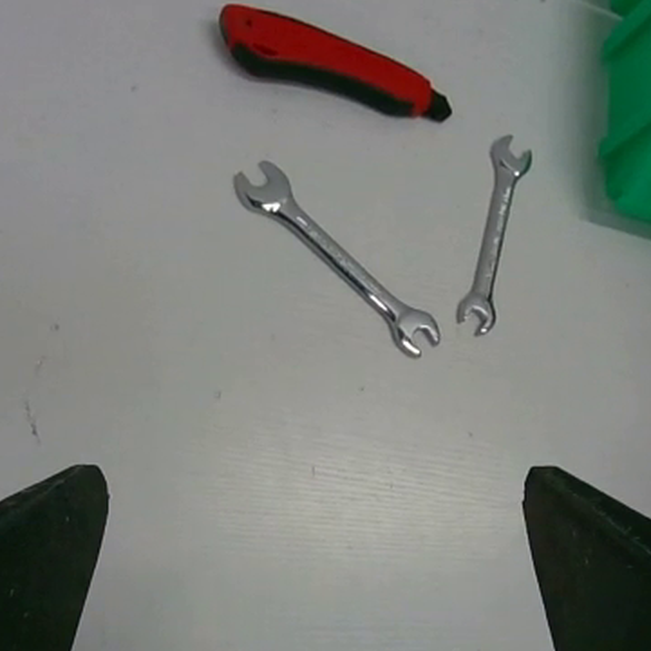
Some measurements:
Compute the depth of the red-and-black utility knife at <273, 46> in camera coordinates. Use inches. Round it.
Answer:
It's roughly 17 in from the lens.
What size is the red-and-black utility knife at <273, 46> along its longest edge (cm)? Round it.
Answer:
Around 15 cm long.
